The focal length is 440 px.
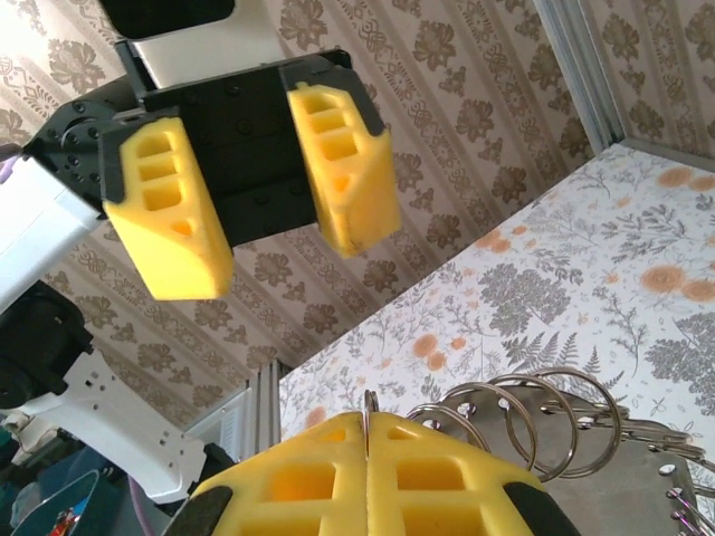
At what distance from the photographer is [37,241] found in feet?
0.91

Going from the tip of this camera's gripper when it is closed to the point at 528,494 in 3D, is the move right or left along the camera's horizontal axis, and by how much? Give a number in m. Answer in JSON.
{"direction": "right", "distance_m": 0.022}

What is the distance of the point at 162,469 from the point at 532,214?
0.62m

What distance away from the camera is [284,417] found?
717mm

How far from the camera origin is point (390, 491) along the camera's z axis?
0.202 feet

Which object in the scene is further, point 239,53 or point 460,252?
point 460,252

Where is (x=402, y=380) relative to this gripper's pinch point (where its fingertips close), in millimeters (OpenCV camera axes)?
(58, 123, 522)

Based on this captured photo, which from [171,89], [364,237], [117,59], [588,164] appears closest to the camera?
[364,237]

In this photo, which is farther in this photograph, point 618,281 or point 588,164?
point 588,164

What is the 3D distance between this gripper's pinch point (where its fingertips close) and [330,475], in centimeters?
2.4

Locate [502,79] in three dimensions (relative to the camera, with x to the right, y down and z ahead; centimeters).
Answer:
(22.6, -30.0, 69.2)

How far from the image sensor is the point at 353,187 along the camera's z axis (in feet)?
0.40

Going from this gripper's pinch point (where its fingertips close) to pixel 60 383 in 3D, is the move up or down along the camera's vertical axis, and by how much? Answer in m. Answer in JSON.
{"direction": "down", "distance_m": 0.069}

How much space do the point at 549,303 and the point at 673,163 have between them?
0.899ft

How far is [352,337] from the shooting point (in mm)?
761

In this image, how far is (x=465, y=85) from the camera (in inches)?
27.02

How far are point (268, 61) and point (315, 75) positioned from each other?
2.9cm

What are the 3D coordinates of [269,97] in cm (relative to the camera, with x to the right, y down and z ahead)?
(-3.5, -6.5, 16.7)

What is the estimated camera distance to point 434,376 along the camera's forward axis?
586 millimetres

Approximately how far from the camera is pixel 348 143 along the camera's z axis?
13.5 cm

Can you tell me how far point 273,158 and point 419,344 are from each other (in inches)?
20.01

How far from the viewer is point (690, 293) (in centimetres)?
45.4

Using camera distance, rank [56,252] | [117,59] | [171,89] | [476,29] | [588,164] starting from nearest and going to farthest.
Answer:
[171,89]
[56,252]
[117,59]
[476,29]
[588,164]

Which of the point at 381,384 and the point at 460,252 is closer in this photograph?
the point at 381,384

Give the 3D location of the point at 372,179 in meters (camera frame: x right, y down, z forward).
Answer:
(0.003, -0.026, 0.127)

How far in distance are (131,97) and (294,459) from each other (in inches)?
9.75

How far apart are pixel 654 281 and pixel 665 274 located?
1.5cm
